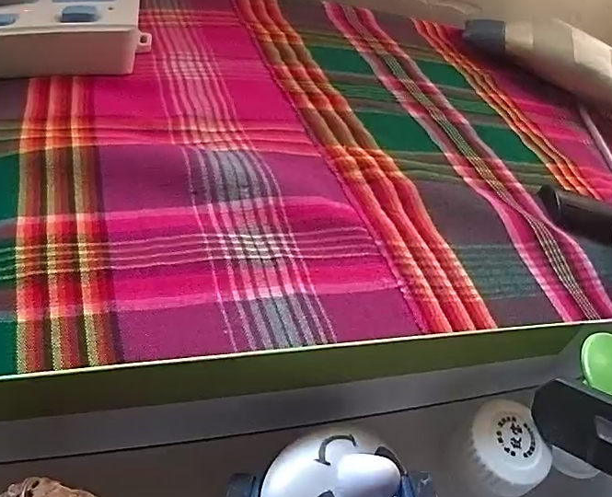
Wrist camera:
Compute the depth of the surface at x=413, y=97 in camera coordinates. Around 31.7 cm.
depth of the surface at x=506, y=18 It's about 48.4 cm away.
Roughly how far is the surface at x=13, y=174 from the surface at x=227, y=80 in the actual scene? 12.3 cm
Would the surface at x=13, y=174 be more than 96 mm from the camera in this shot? Yep.
